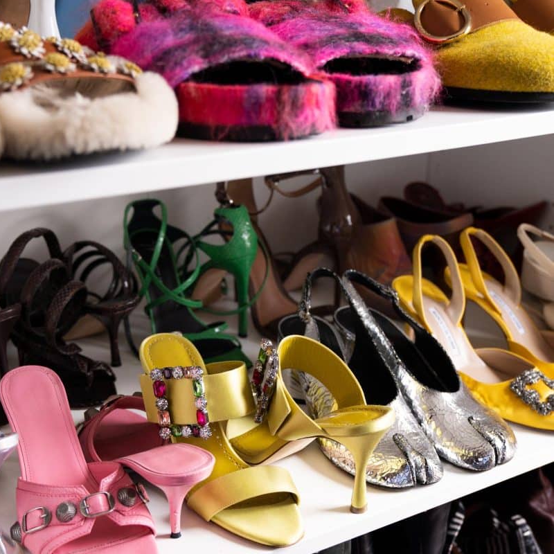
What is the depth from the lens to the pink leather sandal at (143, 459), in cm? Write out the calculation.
Edge pixels: (90, 410), (186, 497)
Actual size parallel to the image plane ≈ 13.3 cm
Size in pixels = √((186 − 90)² + (497 − 410)²) = 130 px
Focal length ≈ 760 px
Depth = focal length × actual size ÷ size in pixels = 760 × 13.3 ÷ 130 = 77.8 cm
